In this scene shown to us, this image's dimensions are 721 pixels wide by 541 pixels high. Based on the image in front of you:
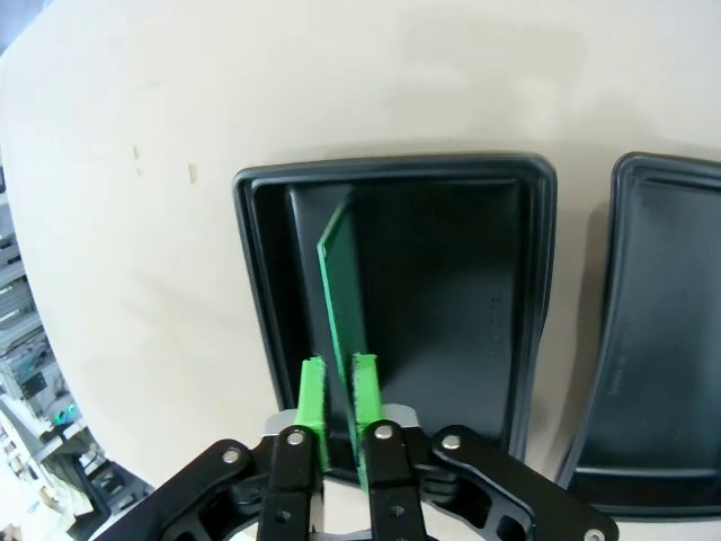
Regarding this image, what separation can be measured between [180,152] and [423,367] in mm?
192

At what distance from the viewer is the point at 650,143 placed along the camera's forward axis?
0.13 metres

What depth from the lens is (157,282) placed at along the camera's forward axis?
28.1 cm

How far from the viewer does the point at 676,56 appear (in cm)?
11.3

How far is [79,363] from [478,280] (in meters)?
0.47

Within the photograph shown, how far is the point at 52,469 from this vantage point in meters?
1.84

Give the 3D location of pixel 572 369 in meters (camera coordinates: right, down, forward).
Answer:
(0.106, 0.045, 0.182)

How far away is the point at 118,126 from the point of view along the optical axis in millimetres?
243

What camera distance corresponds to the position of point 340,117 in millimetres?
183

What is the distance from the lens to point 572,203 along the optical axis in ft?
0.51

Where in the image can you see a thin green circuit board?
[340,283]

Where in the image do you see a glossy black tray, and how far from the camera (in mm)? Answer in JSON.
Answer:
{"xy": [541, 283], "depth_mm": 146}

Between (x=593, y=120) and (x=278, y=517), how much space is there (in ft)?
0.57

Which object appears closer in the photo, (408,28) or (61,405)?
(408,28)

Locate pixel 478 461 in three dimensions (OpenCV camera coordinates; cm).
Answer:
(2.9, 4.5, 9.1)

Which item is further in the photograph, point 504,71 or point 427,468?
point 504,71

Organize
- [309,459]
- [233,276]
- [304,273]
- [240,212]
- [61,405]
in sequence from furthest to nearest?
[61,405], [233,276], [304,273], [240,212], [309,459]

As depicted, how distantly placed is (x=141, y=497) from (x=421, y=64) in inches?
141.19

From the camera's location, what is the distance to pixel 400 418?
0.12m
